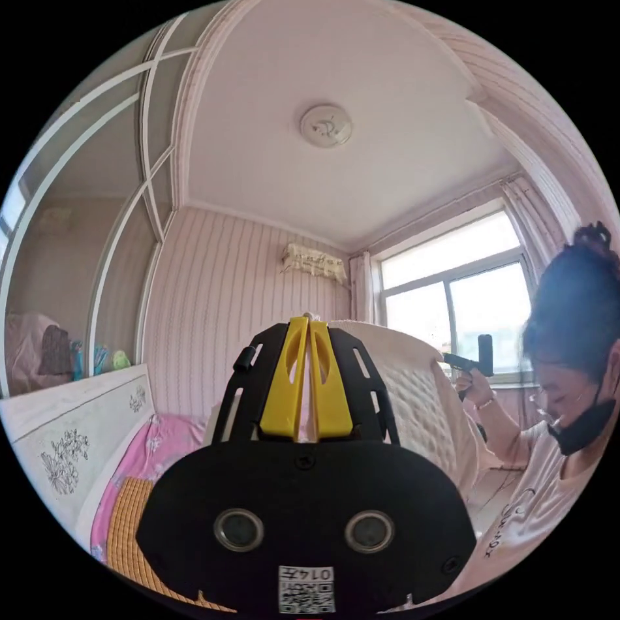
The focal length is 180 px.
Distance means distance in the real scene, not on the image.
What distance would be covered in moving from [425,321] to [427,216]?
1724 mm

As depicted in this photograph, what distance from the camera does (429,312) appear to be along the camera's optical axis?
253.7 cm

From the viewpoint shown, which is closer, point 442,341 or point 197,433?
point 197,433

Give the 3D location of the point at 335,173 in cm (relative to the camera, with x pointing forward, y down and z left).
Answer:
(194.1, -171.4, -31.7)

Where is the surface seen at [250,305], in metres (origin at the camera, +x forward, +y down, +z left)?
(2.554, -0.073, 0.841)

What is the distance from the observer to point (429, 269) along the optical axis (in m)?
2.730

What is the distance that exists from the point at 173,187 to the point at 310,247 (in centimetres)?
243.8

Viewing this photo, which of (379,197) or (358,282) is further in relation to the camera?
(358,282)

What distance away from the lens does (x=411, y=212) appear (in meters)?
2.514

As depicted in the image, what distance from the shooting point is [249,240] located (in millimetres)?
2704

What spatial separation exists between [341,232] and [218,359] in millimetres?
2871

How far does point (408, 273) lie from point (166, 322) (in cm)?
389.4

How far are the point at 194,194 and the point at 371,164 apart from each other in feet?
7.995

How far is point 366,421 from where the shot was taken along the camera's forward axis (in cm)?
6.0

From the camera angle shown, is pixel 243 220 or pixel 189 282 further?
pixel 243 220

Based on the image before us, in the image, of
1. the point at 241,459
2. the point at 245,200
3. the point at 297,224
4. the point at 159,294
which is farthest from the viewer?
the point at 297,224

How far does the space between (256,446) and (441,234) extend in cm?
358.9

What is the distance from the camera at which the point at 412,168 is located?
1.722 m

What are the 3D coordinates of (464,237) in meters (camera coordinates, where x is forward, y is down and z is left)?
(2.214, -1.185, -2.468)

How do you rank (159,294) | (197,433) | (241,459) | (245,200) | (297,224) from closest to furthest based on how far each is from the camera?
(241,459) → (197,433) → (159,294) → (245,200) → (297,224)

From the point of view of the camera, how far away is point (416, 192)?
6.872ft

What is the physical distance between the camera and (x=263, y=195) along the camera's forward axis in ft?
7.528

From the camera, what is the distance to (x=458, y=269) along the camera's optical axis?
7.319 feet
